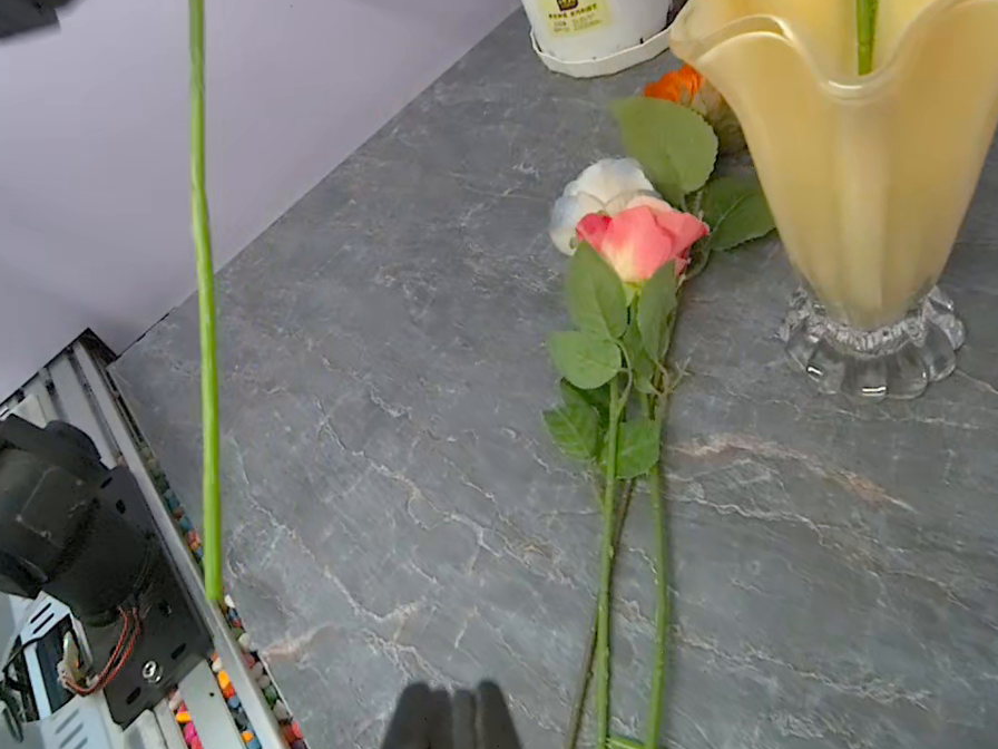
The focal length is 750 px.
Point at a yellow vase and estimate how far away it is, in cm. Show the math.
Pixel: (871, 148)
Endpoints: (677, 20), (989, 142)
Size in the image = sqrt((989 - 677)^2 + (142 - 20)^2) = 335 px
Real size ≈ 13.1 cm
Distance from the camera = focal length * real size / size in the image = 750 * 13.1 / 335 = 29.3 cm
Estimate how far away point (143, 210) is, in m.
0.752
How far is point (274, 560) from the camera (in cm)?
49.9
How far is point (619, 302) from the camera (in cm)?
46.5
